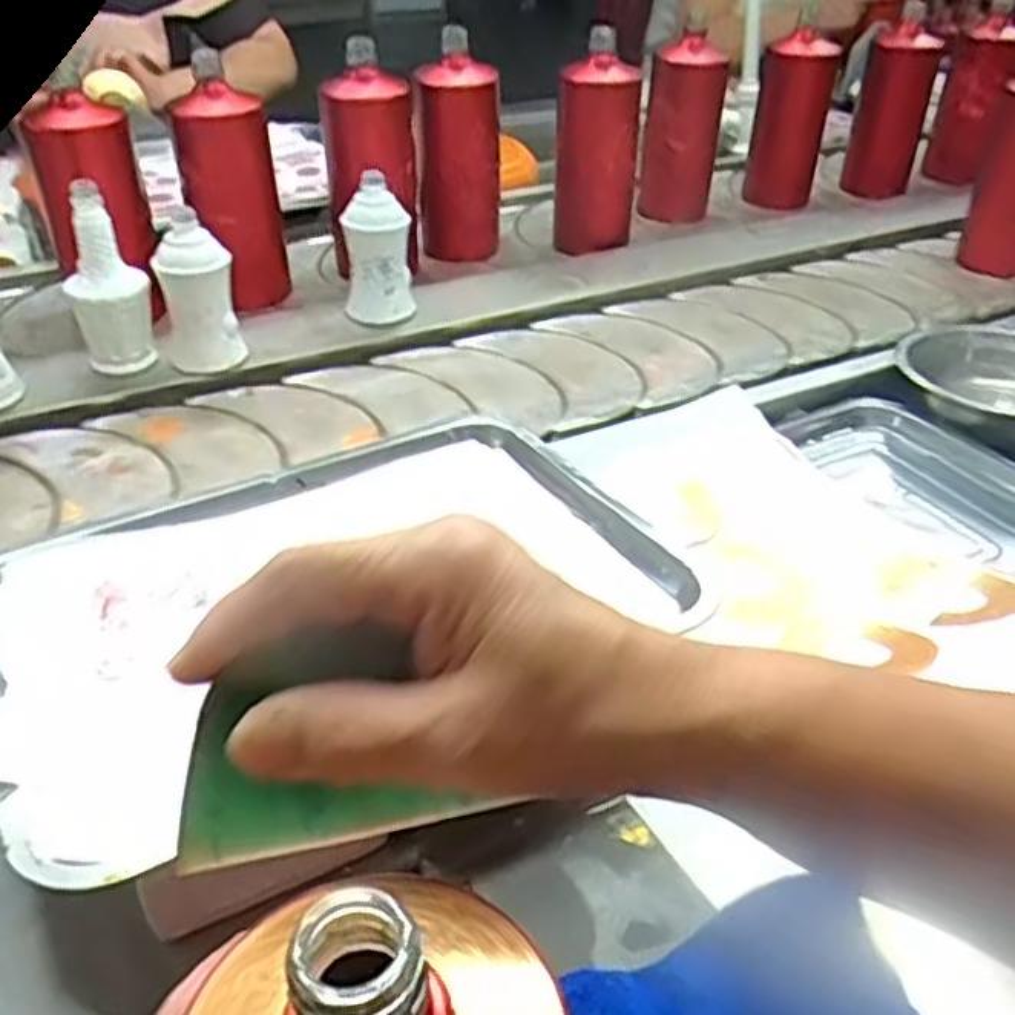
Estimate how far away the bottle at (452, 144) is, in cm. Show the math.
Edges: (456, 24), (456, 263)
True size ≈ 24.6 cm
Apparent size = 263 - 24 = 239 px
Focal length ≈ 960 px
Depth = focal length × true size / apparent size = 960 × 24.6 / 239 = 98.8 cm
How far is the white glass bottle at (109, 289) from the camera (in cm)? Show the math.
Edges: (72, 181), (142, 371)
True size ≈ 15.7 cm
Apparent size = √((142 - 72)² + (371 - 181)²) = 202 px
Depth = focal length × true size / apparent size = 960 × 15.7 / 202 = 74.6 cm
